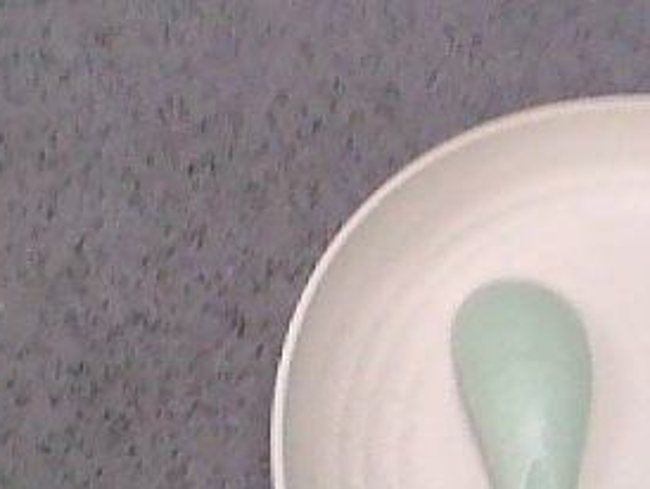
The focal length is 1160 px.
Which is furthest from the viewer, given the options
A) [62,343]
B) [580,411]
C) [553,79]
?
[553,79]

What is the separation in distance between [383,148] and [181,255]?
0.08m

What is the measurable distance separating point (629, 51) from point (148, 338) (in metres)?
0.20

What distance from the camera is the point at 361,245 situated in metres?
0.32

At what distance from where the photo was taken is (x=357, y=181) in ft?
1.22

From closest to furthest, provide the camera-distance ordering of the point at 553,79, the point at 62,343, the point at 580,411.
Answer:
the point at 580,411
the point at 62,343
the point at 553,79

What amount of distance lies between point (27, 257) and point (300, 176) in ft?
0.28

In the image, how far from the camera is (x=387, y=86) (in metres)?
0.40

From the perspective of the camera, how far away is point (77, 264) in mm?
349

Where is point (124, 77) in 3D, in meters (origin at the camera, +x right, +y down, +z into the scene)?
(-0.069, -0.058, 0.401)

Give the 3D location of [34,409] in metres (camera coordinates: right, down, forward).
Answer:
(-0.076, 0.042, 0.320)

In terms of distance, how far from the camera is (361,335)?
1.052 feet

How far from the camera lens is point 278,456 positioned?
0.909 ft

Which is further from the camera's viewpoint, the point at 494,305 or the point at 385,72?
the point at 385,72

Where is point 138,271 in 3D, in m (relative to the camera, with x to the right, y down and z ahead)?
(-0.054, 0.008, 0.348)

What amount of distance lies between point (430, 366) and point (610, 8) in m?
0.18

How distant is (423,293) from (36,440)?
4.32 inches

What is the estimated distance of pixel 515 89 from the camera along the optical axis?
0.40 m

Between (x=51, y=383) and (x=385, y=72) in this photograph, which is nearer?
(x=51, y=383)

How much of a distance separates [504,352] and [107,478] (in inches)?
4.19

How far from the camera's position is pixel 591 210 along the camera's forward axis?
1.156 ft

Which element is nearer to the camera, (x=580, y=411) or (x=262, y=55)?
(x=580, y=411)

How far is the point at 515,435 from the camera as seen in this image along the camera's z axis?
0.30 m
